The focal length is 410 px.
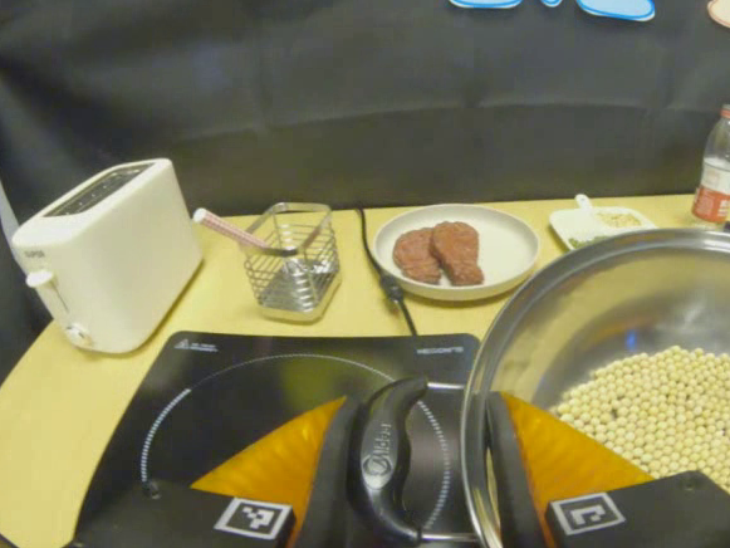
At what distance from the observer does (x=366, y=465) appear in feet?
0.374

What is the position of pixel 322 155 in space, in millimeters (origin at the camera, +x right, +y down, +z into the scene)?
(-73, -216, 622)

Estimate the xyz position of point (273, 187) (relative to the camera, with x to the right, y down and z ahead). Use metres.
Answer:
(-0.160, -0.163, 0.660)

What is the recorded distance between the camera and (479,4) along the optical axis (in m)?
0.456

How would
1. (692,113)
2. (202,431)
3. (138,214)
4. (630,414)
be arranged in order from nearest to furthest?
(630,414) → (202,431) → (138,214) → (692,113)

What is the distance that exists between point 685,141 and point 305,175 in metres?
0.716

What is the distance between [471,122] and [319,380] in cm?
49.7

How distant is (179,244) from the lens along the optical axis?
501 millimetres

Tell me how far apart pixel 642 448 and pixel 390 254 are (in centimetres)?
40.8

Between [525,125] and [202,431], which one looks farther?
[525,125]

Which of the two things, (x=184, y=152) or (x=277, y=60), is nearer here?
(x=277, y=60)

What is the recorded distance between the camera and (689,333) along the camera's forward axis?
21.2 cm

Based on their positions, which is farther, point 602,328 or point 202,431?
point 202,431

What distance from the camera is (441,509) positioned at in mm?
196

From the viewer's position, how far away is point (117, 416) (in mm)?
330

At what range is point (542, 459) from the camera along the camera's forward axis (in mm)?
97

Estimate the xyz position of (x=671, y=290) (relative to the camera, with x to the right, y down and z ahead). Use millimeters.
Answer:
(205, 21, 215)

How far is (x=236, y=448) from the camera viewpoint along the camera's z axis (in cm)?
25.0

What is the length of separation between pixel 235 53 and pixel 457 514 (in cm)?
68.1

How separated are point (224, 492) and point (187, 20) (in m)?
0.685

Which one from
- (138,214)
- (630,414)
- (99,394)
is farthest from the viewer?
(138,214)

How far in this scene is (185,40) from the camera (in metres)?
0.493

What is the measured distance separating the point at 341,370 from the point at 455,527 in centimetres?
16.6
